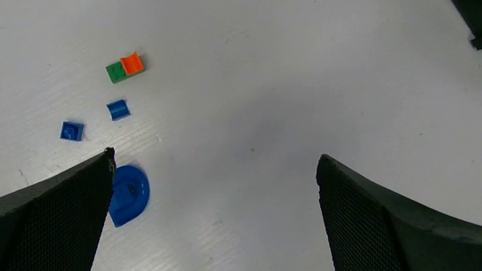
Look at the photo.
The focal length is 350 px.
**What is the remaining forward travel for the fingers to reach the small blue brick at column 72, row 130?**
4.2in

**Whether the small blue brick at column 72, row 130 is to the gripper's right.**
Nope

